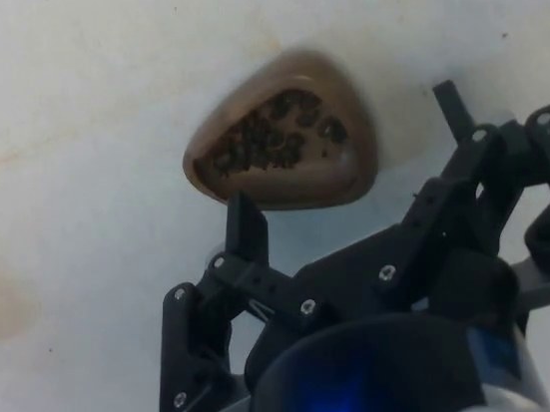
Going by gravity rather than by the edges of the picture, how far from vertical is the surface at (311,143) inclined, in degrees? 87
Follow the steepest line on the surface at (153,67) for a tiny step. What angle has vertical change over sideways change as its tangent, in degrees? 0
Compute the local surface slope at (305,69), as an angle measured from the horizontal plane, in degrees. 84
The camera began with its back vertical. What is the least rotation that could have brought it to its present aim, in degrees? 50
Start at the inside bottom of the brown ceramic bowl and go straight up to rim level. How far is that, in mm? 19
